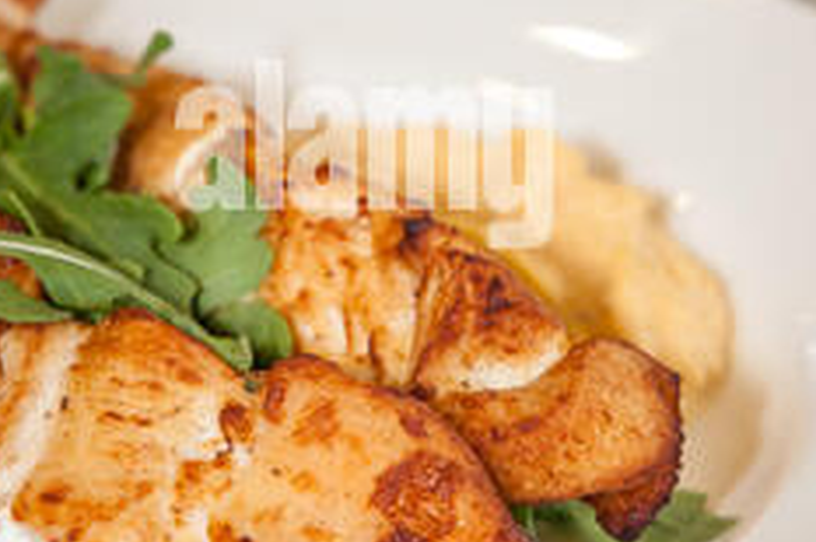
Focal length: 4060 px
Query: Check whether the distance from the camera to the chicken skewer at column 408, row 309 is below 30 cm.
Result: no
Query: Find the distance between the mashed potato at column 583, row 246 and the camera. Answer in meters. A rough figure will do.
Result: Roughly 0.58 m from the viewpoint.
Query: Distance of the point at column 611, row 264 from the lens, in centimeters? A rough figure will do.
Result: I'd say 57 cm.
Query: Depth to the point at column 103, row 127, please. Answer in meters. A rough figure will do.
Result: I'd estimate 0.57 m.
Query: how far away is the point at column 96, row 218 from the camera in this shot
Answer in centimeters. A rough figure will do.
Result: The camera is 55 cm from the point at column 96, row 218.
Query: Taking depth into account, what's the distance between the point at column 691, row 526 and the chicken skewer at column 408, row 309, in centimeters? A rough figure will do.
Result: About 5 cm.
